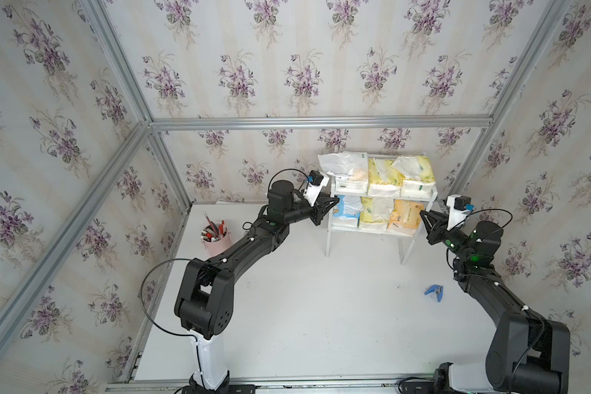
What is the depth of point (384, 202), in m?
0.946
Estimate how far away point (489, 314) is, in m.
0.551
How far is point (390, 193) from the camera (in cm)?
77.2
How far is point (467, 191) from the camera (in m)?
1.167
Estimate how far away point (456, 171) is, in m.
1.154
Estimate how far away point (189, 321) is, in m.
0.520
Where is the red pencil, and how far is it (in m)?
(212, 223), 0.994 m
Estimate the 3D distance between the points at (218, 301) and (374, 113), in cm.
81.4
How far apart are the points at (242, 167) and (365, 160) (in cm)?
54.1
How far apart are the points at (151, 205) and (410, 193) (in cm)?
89.3
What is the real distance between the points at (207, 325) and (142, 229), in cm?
62.3
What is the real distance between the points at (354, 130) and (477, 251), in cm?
60.8
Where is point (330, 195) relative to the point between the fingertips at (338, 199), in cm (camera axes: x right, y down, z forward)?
-2.5, -0.9, -2.0
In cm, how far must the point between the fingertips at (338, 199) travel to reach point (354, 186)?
7.5
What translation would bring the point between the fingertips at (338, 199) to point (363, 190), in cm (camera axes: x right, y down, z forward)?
6.5, -2.1, -4.7
